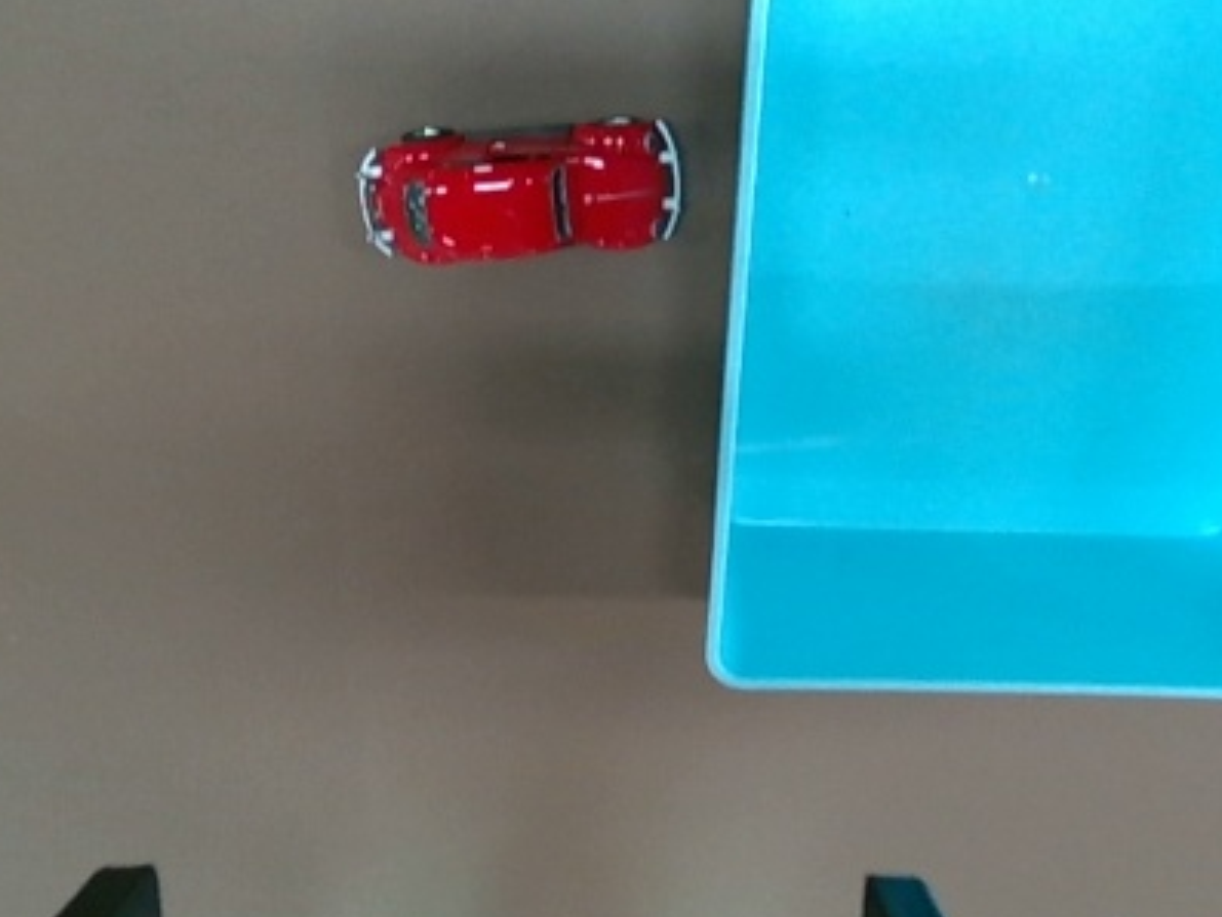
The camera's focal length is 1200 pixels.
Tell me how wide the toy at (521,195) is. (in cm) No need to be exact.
About 4 cm

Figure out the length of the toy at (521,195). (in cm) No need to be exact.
About 12 cm

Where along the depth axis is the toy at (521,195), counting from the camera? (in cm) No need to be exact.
About 41 cm

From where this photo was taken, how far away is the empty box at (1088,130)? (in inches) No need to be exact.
About 17 in

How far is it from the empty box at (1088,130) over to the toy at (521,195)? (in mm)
About 210 mm

